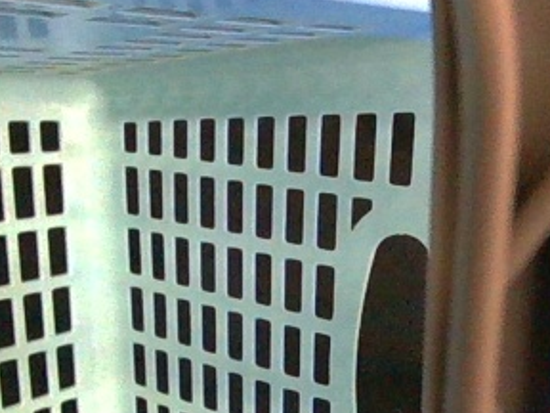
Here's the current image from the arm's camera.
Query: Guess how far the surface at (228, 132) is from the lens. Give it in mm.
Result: 302
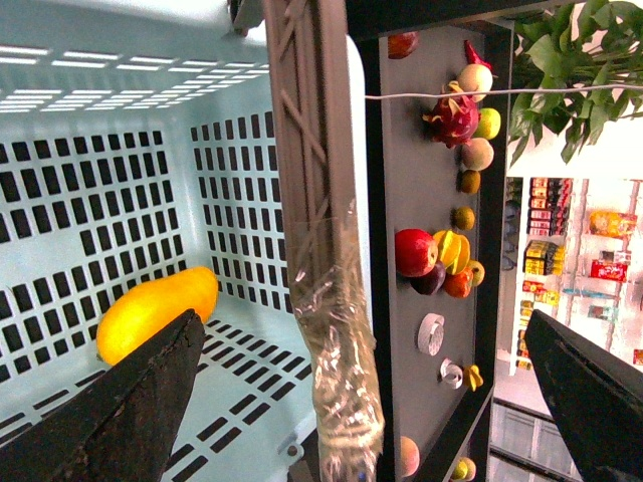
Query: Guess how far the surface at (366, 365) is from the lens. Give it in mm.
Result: 98
